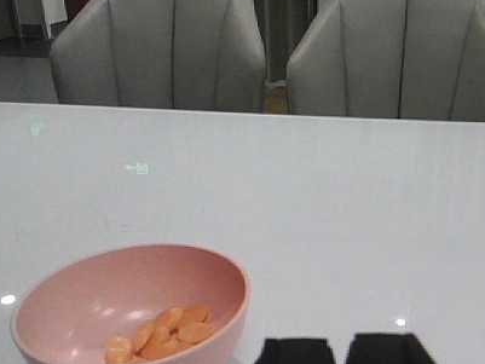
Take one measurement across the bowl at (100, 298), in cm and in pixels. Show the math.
Real size ≈ 12.4 cm
Edge pixels: (23, 355), (246, 303)
Size in the image = √((246 − 23)² + (355 − 303)²) = 229 px
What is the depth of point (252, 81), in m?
1.28
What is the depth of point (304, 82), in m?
1.24
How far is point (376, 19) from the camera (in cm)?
129.6
